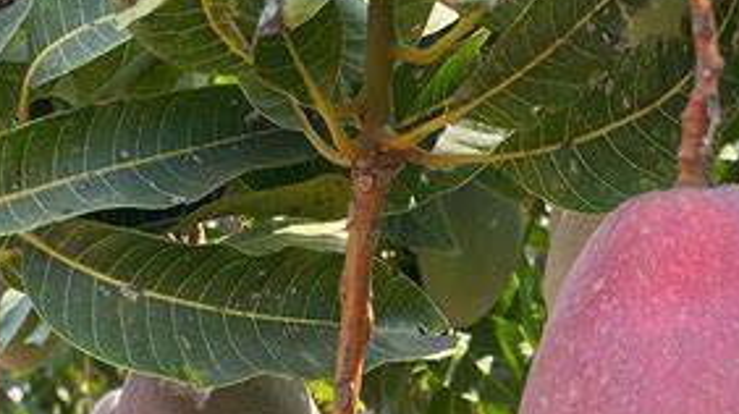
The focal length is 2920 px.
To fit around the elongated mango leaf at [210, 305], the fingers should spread 3.8 cm.
